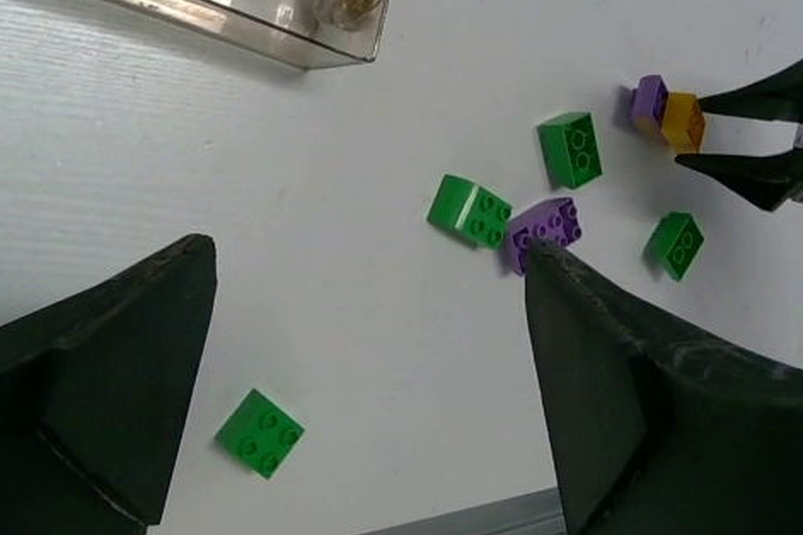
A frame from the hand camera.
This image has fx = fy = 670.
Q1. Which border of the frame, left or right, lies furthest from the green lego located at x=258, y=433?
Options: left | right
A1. right

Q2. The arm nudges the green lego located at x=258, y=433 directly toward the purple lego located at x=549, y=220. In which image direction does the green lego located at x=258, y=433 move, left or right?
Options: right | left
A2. right

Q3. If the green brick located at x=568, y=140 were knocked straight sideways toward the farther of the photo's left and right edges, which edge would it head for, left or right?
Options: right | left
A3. left

